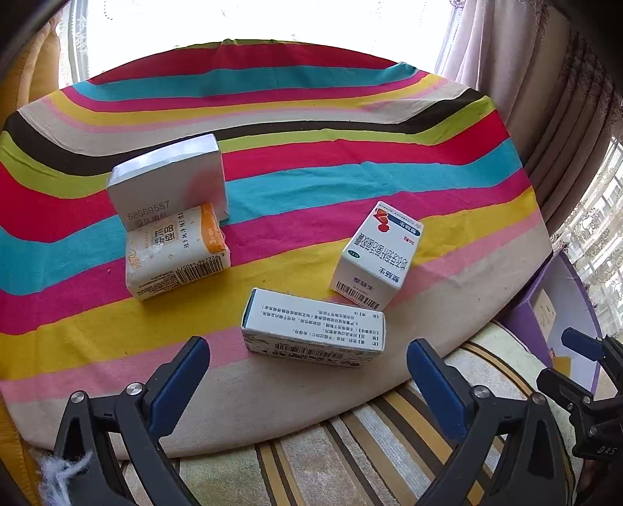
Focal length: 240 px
the long white box at pixel <314, 329> depth from viewpoint	11.6 centimetres
line length the tissue pack at pixel <177, 253> to the silver box at pixel <168, 181>	5.3 centimetres
viewer distance to the tissue pack at pixel <177, 253>	13.6 centimetres
camera-to-silver box at pixel <168, 181> distance	13.8 centimetres
camera range to the striped cloth at pixel <312, 164>	25.8 centimetres
